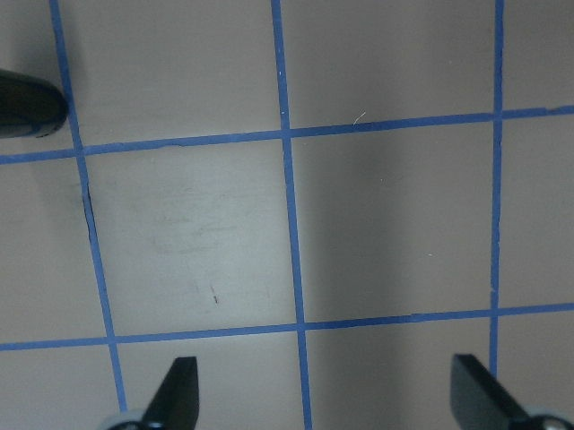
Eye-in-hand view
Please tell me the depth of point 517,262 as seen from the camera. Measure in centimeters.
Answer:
50.2
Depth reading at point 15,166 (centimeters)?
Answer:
48.4
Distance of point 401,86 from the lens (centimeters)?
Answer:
46.4
